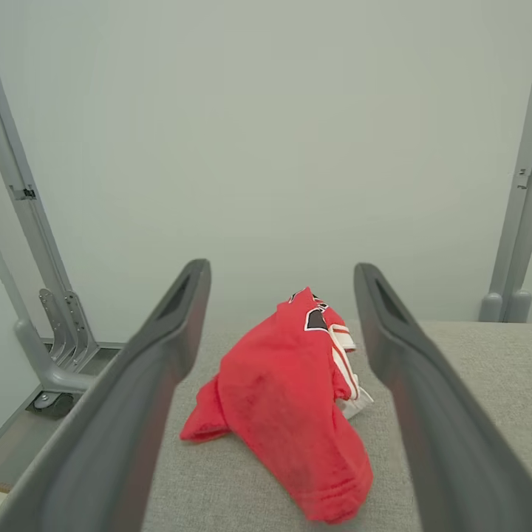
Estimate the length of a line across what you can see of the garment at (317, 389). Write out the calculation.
Physical size ≈ 13.6 cm
Endpoints: (267, 469), (351, 336)
Size in pixels = √((351 - 267)² + (469 - 336)²) = 157 px
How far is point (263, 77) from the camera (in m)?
0.488
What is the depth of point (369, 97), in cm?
50.4
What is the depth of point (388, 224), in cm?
60.2
